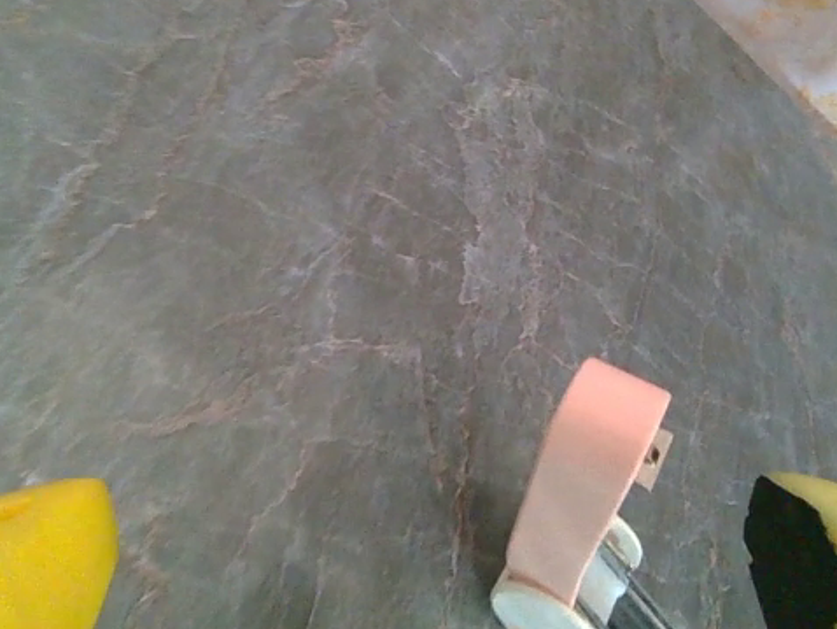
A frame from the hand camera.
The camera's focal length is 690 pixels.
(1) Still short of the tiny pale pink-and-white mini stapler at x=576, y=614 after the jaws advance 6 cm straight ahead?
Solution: no
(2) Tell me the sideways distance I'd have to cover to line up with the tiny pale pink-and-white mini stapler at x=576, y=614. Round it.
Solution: 0.03 m right
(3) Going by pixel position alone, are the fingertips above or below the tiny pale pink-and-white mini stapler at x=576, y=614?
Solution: above
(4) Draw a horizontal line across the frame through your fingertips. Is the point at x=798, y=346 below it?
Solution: no
